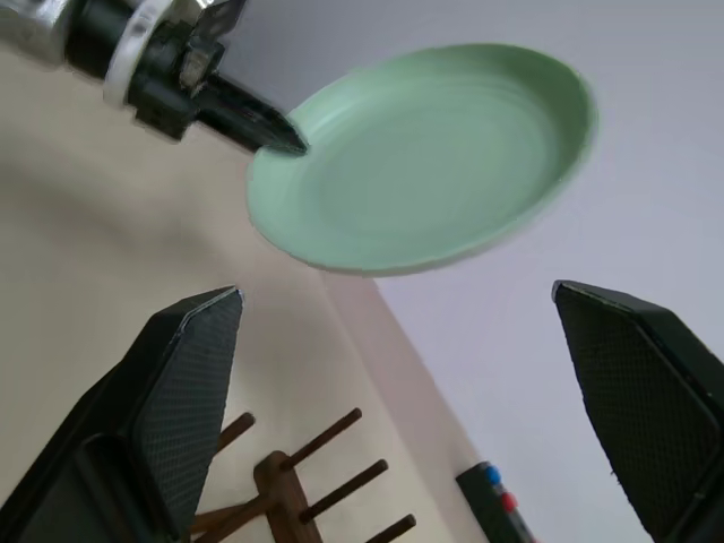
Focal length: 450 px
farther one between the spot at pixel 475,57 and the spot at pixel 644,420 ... The spot at pixel 475,57.
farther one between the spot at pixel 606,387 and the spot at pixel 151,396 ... The spot at pixel 606,387.
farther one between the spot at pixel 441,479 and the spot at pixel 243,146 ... The spot at pixel 441,479.
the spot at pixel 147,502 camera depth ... 6.2 cm.
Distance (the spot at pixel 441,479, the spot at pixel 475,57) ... 46.8 cm.
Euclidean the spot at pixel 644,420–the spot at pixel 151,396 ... 7.5 cm.
